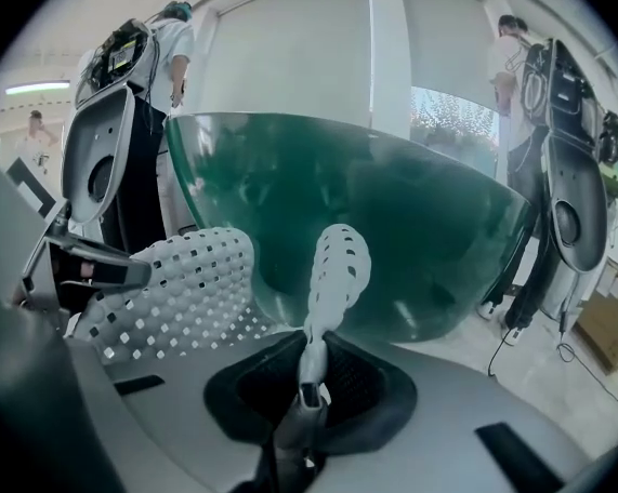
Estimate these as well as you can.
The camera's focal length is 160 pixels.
closer to camera: the sheet seen at (180,291) or pixel (446,135)?
Answer: sheet seen at (180,291)
i need the depth for pixel (176,288)
Measure in cm. A rough figure will do. Leave out the unit.
Answer: 21
Please determine how far apart pixel (364,116) and the sheet seen at (180,291) are. Measure in cm. A rough figure will do. Leave out the unit.
Answer: 119
how much behind pixel (367,375) is pixel (336,347)
Measure in cm. A rough figure will do. Leave out the unit.
Answer: 3
Is pixel (247,288) at less than 50 centimetres from the camera?
Answer: yes
From where the camera sits, does pixel (364,116) lie nearer than pixel (173,258)?
Answer: no
